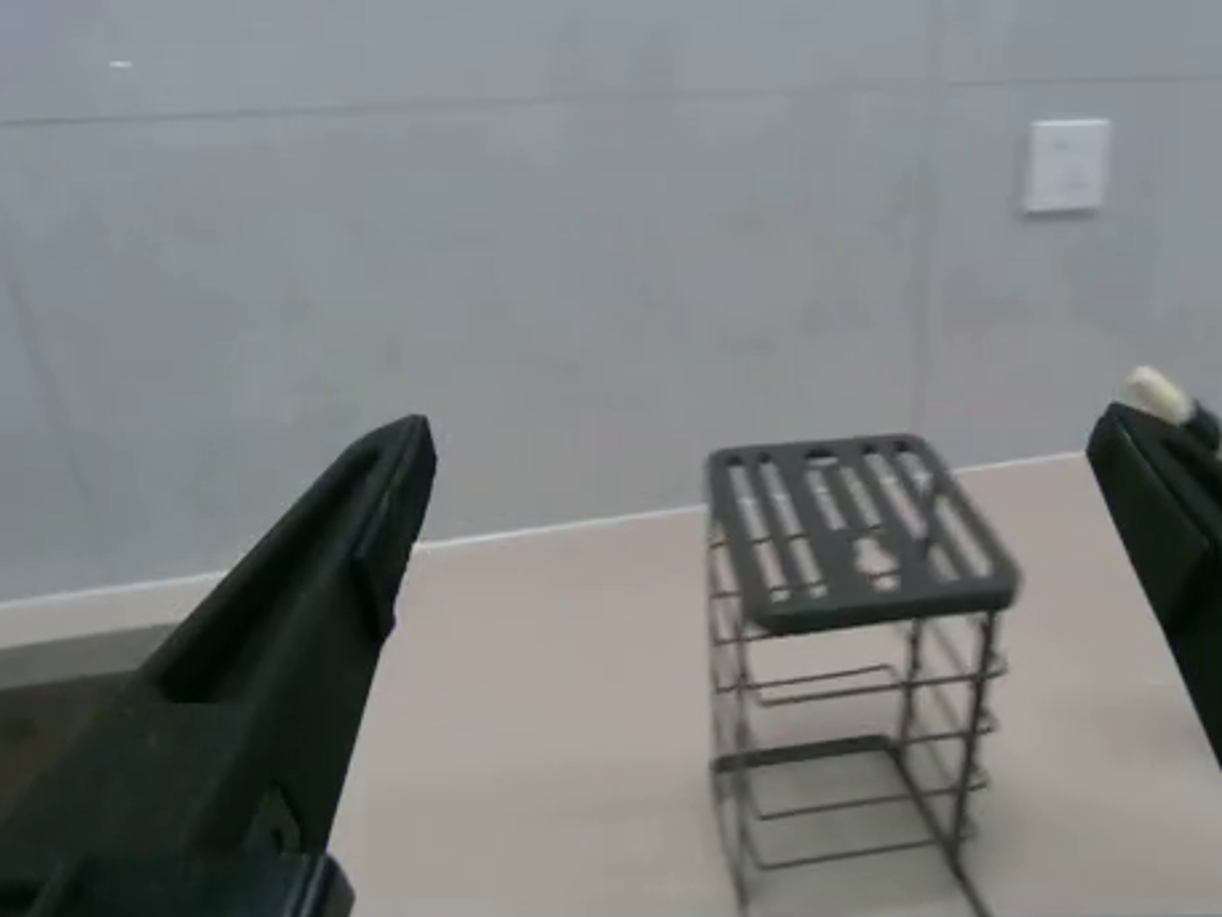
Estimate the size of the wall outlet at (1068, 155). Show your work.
Actual size ≈ 8.5 cm
Edge pixels: (1068, 121), (1068, 212)
Size in pixels = 212 - 121 = 91 px
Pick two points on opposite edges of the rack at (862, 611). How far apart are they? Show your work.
Actual size ≈ 23.2 cm
Edge pixels: (862, 439), (862, 856)
Size in pixels = 856 - 439 = 417 px
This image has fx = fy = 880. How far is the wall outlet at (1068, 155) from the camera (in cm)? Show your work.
Distance = focal length × actual size / size in pixels = 880 × 8.5 / 91 = 82.2 cm
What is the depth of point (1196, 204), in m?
0.91
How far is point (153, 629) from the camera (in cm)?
71.1
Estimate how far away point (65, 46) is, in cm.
62.1
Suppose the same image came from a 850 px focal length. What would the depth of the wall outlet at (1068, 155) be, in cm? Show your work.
Distance = focal length × actual size / size in pixels = 850 × 8.5 / 91 = 79.4 cm
